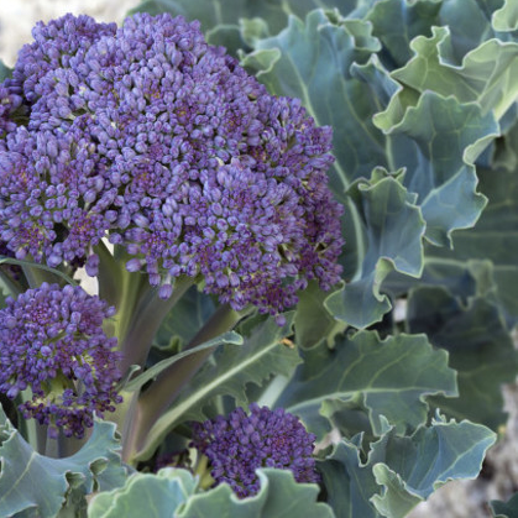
For this image, determine the depth of the purple sprouting broccoli at (162, 165).
1) 411 millimeters
2) 280 millimeters
Answer:
1
What's the range from the camera to the green leaf at (370, 380)?
1) 473 millimeters
2) 227 millimeters
3) 328 millimeters
Answer:
1
